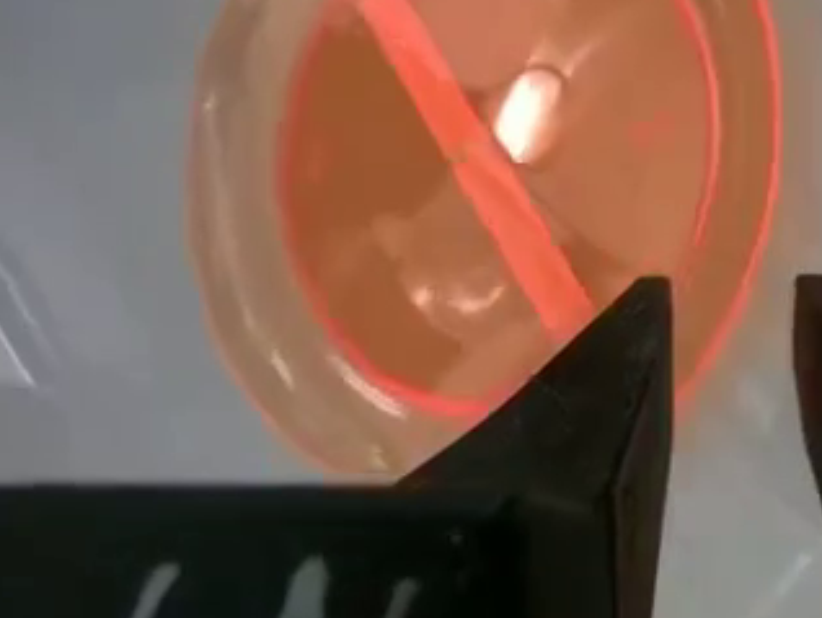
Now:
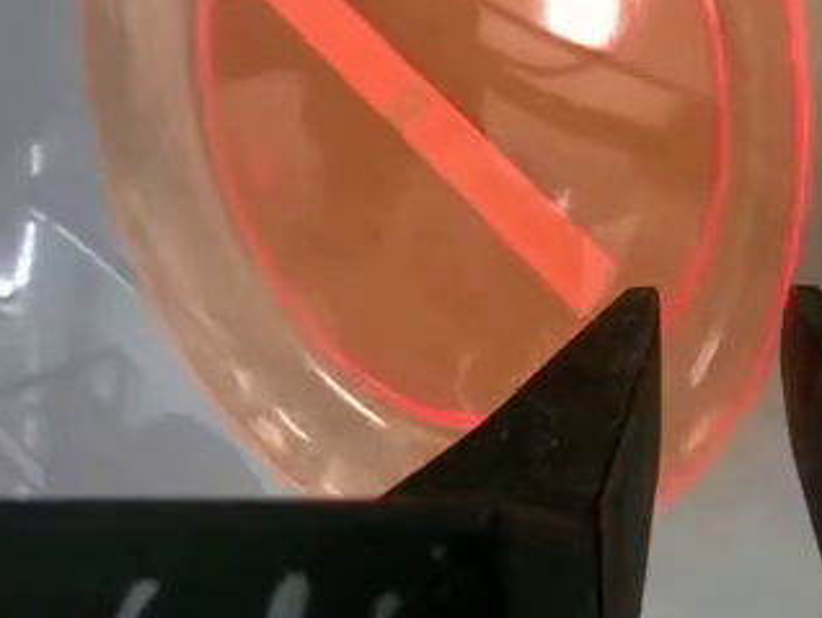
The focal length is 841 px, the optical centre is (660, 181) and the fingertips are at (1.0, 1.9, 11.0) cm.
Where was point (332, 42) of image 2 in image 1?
[414, 75]
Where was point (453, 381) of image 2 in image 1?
[440, 373]
